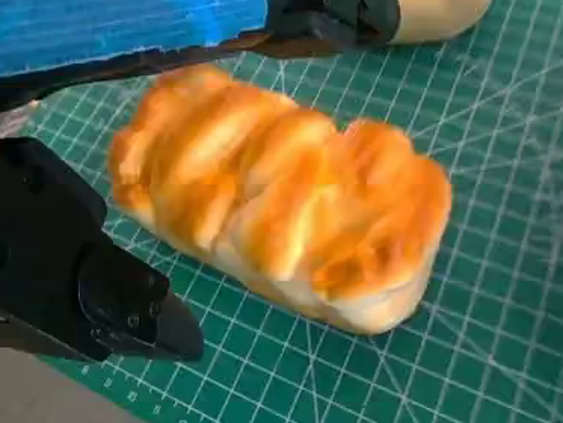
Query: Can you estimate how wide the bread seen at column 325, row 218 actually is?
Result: 5.7 centimeters
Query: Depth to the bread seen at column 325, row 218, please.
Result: 16.6 centimeters
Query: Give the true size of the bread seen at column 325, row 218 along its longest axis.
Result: 10.9 centimeters
